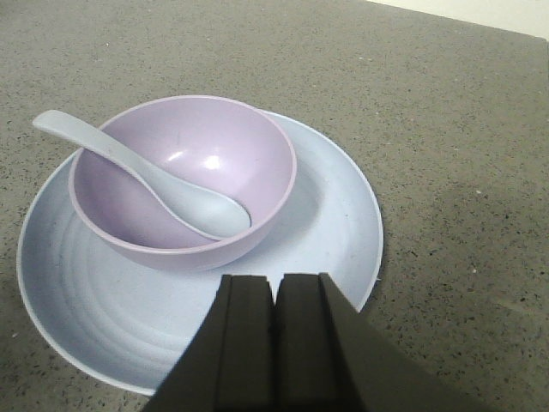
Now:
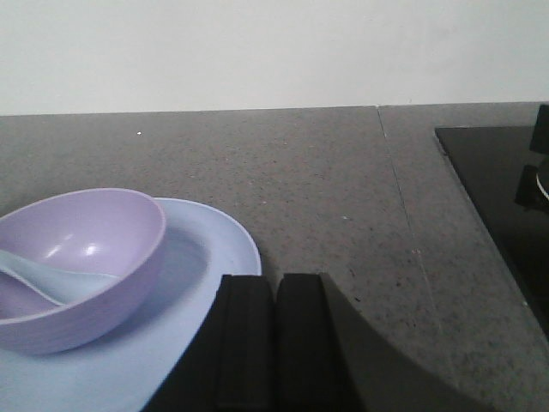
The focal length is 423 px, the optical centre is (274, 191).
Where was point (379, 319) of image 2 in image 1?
[492, 332]
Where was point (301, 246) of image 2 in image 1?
[422, 215]
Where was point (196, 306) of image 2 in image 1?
[302, 255]
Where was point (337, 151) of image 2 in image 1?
[486, 95]
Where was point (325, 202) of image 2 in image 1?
[459, 164]
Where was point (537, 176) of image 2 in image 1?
out of view
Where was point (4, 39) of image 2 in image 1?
out of view
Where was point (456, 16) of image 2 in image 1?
out of view
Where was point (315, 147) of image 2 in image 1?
[460, 82]
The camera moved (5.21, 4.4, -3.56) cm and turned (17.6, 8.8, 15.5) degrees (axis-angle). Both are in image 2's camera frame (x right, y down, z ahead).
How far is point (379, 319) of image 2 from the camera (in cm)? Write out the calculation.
In image 1: (492, 332)
Lens distortion: small
Corrected for the turn = (492, 332) rotated by (-17.6, -8.8, -15.5) degrees = (487, 415)
Shift in x = 487 − 379 = 108 px
Pixels from centre = 487 − 274 = 213 px
Depth = (focal length × move right − pixels from centre × move ahead) ÷ shift = (423 × 5.21 − 213 × (-3.56)) ÷ 108 = (2203.83 − (-758.28)) ÷ 108 = 2962.11 ÷ 108 = 27.4 cm
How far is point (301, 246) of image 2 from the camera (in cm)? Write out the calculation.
In image 1: (422, 215)
Lens distortion: small
Corrected for the turn = (422, 215) rotated by (-17.6, -8.8, -15.5) degrees = (377, 313)
Shift in x = 377 − 301 = 76 px
Pixels from centre = 377 − 274 = 103 px
Depth = (focal length × move right − pixels from centre × move ahead) ÷ shift = (423 × 5.21 − 103 × (-3.56)) ÷ 76 = (2203.83 − (-366.68)) ÷ 76 = 2570.51 ÷ 76 = 33.8 cm
